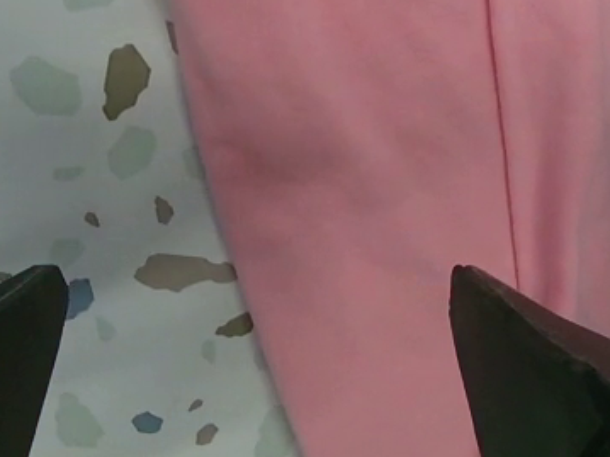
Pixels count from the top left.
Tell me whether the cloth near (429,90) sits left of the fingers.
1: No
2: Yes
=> 1: No
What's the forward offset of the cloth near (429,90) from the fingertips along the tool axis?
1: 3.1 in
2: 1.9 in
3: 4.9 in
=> 1: 3.1 in
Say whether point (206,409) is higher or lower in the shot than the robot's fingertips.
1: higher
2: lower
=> 2: lower
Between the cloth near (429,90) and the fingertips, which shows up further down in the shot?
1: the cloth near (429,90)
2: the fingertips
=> 2: the fingertips
